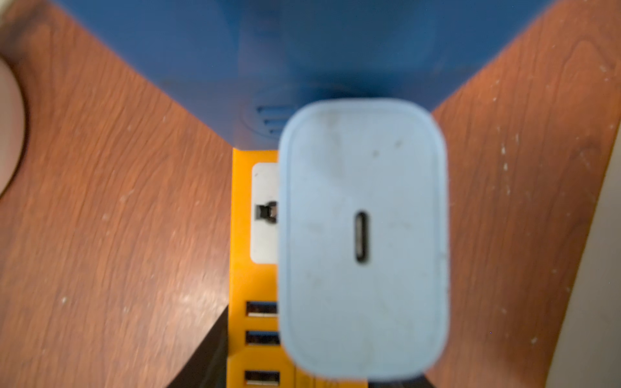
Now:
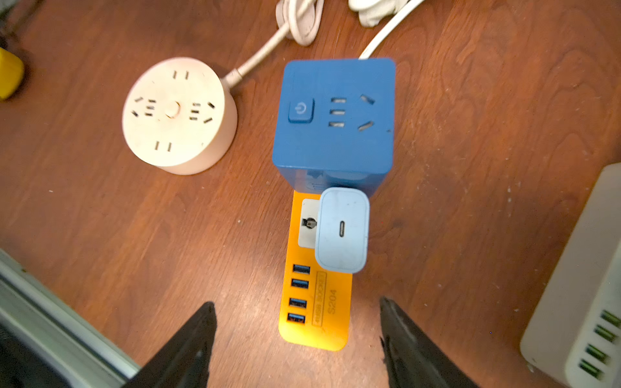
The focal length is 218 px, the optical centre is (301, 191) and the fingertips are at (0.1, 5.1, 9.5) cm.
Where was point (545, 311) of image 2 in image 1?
[577, 336]
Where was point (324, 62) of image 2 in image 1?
out of view
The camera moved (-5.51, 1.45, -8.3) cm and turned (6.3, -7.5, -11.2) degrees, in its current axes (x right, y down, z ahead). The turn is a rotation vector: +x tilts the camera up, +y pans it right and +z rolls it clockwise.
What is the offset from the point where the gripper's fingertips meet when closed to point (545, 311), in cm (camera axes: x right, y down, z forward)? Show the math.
Match in image 1: (577, 336)
Lens distortion: small
Corrected for the turn = (577, 336) rotated by (-6.3, 7.5, 11.2) degrees = (657, 486)
Disparity in y = 486 - 311 = 175 px
Pixels from centre = 486 - 191 = 295 px
Depth = (focal length * move down - pixels from centre * move ahead) / disparity = (218 * 1.45 - 295 * (-8.3)) / 175 = (316.1 - (-2448.5)) / 175 = 2764.6 / 175 = 15.8 cm
Right of the camera ~ 17.8 cm
Down from the camera ~ 8.2 cm
Offset = (right, down, depth) - fingertips = (17.8, 8.2, 15.8) - (0.1, 5.1, 9.5) = (17.7, 3.1, 6.3) cm
Is that point where the fingertips would close? no
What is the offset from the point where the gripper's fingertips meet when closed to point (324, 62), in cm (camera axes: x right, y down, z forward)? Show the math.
Match in image 1: out of view, so can't triangulate
Depth by eye ~ 11.9 cm
Right of the camera ~ 1.3 cm
Down from the camera ~ -6.6 cm
Offset = (right, down, depth) - fingertips = (1.3, -6.6, 11.9) - (0.1, 5.1, 9.5) = (1.2, -11.7, 2.4) cm
Is that point where the fingertips would close? no
